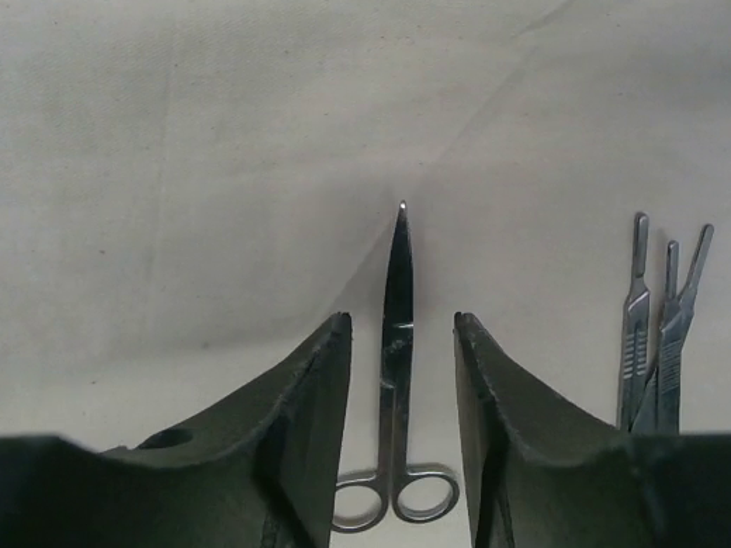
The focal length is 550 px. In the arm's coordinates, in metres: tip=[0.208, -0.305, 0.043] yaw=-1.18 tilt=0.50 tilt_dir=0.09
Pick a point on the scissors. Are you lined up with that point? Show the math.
Scissors: at (398, 354)
Where the gripper would land: (393, 281)
Gap right in the image ≈ 0.002 m
Gap up in the image ≈ -0.027 m
Image right, in the arm's axes = (cos(yaw), sin(yaw)) = (cos(-1.18), sin(-1.18)) = (0.381, -0.925)
Image up, in the arm's axes = (-sin(yaw), cos(yaw)) = (0.925, 0.381)
Move = gap right * image right + gap up * image up = 0.002 * (0.381, -0.925) + (-0.027) * (0.925, 0.381) = (-0.024, -0.012) m
New position = tip + move = (0.208, -0.305) + (-0.024, -0.012) = (0.184, -0.317) m
Length of the move = sqrt((-0.024)^2 + (-0.012)^2) = 0.027 m
Lined up (within 0.02 m)? 0.027 >= 0.02, so no
